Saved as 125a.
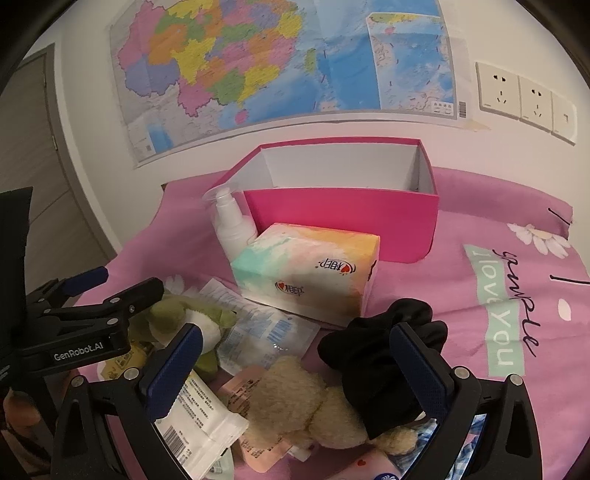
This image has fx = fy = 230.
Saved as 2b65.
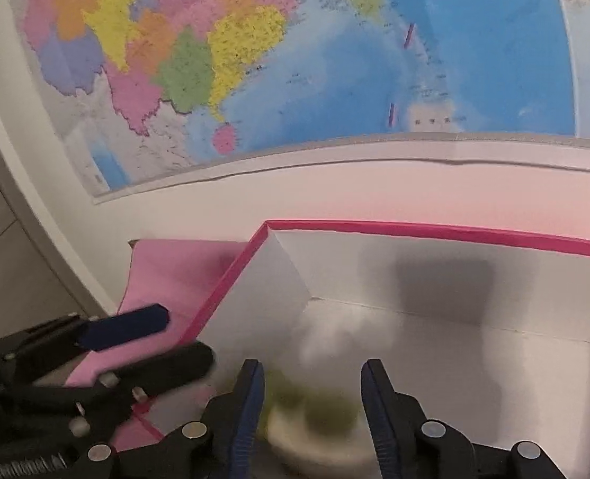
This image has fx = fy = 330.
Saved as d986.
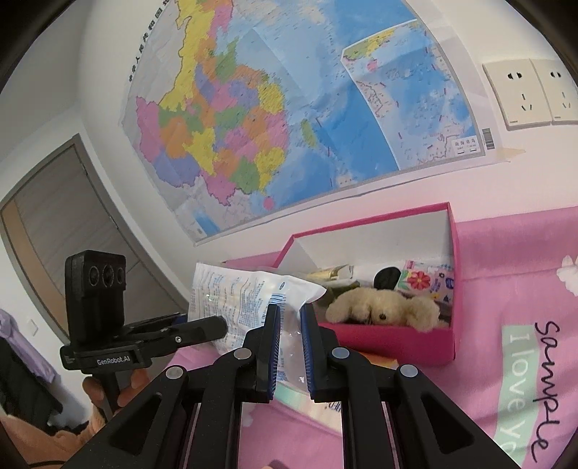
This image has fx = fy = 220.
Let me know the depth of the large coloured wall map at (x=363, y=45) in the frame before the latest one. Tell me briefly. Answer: 17.1 cm or so.
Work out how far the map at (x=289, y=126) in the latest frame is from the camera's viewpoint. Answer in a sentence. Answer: That's 31.4 cm.
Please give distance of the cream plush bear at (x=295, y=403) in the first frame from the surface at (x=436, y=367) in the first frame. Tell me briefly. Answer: About 8.6 cm apart.
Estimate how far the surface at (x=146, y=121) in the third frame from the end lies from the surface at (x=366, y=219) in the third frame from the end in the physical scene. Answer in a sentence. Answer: They're about 68.7 cm apart.
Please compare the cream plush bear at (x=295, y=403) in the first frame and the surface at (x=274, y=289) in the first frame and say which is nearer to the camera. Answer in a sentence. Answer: It looks like the cream plush bear at (x=295, y=403) in the first frame is nearer.
